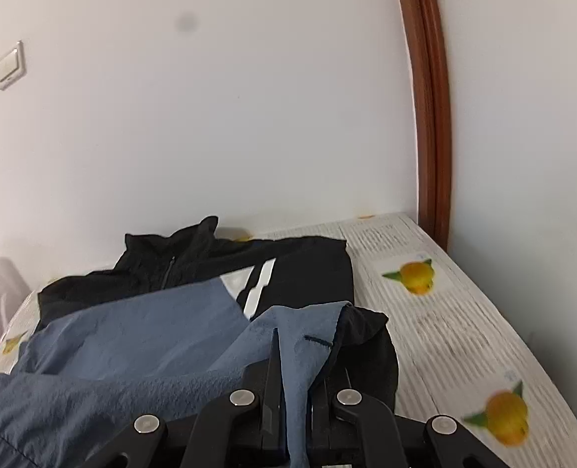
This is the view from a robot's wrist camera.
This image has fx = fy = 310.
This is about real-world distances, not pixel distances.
(1) The spot at pixel (436,27) and the spot at pixel (360,427): distance?
Solution: approximately 58.2 centimetres
(2) The spot at pixel (448,458) and the spot at pixel (265,156): distance?
Solution: approximately 52.5 centimetres
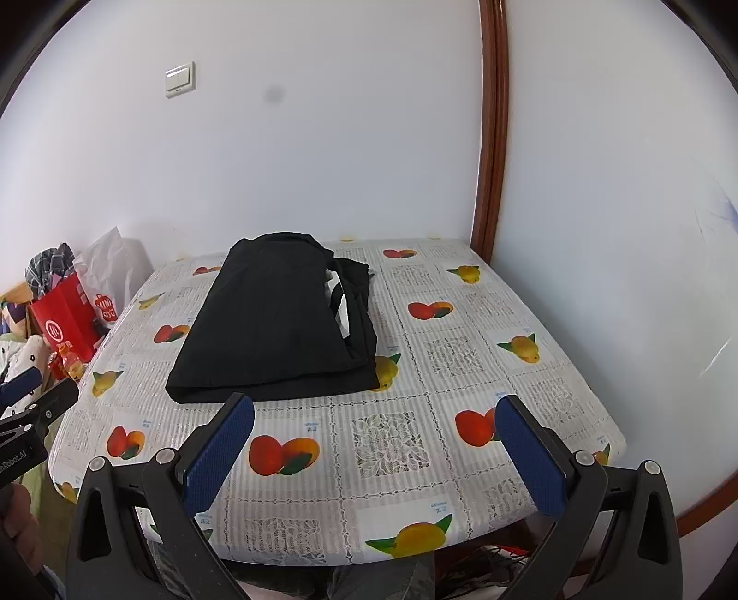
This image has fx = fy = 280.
(3) The spot at pixel (200,120) and the spot at pixel (273,154): distance?
Solution: approximately 20.8 centimetres
(4) The spot at pixel (557,448) and the spot at pixel (454,378): distance?
Solution: approximately 31.8 centimetres
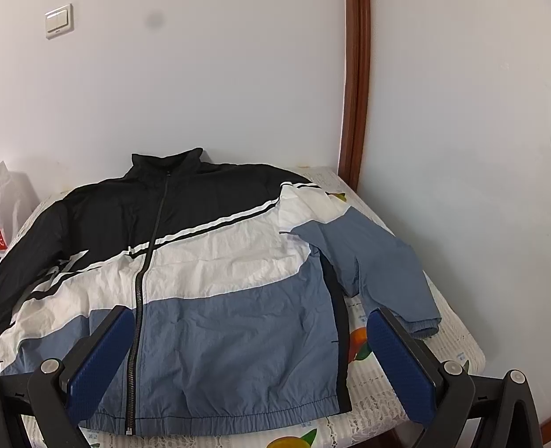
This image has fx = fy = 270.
(5) The spot at pixel (185,57) and the spot at pixel (211,277): distance?
Solution: approximately 54.3 centimetres
(6) The spot at pixel (178,44) and the spot at pixel (270,252): distance?
Solution: approximately 55.3 centimetres
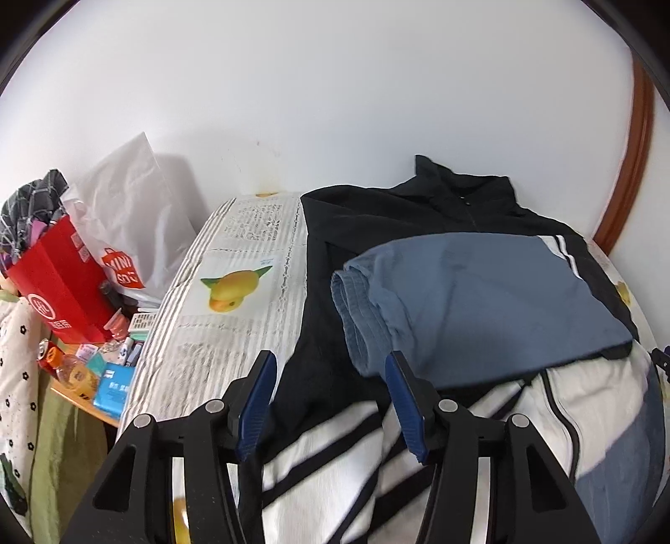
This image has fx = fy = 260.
(7) The spot at pixel (524,406) and the spot at pixel (299,101): distance?
Solution: approximately 46.0 centimetres
(8) The spot at pixel (458,253) and the spot at pixel (130,331): distance?
Solution: approximately 56.5 centimetres
